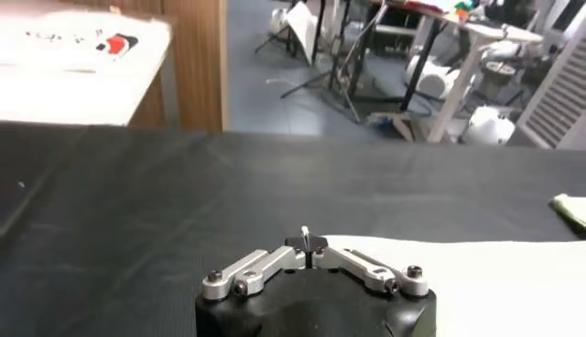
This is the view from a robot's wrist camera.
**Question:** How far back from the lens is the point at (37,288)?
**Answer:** Around 21.9 cm.

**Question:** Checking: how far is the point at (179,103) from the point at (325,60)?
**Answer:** Around 241.7 cm, point to point.

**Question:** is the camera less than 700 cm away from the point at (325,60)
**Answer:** yes

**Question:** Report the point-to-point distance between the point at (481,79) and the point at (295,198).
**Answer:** That's roughly 328.0 cm.

